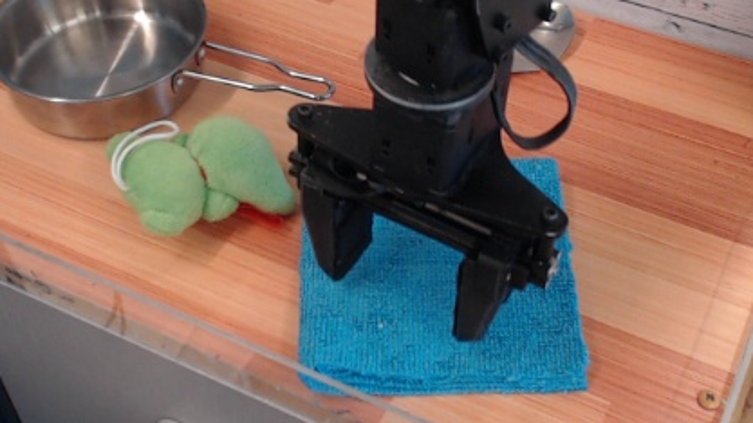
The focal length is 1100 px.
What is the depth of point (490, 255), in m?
0.354
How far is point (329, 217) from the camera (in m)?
0.381
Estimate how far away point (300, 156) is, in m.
0.387
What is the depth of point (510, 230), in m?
0.357
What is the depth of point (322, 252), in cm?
39.8
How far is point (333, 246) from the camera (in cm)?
39.2
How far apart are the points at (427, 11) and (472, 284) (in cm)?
10.5
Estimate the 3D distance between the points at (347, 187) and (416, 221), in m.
0.027
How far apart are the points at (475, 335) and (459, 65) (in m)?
0.112
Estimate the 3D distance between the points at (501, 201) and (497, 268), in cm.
2.2
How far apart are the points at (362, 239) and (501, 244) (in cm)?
7.6
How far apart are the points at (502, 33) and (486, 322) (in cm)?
11.4
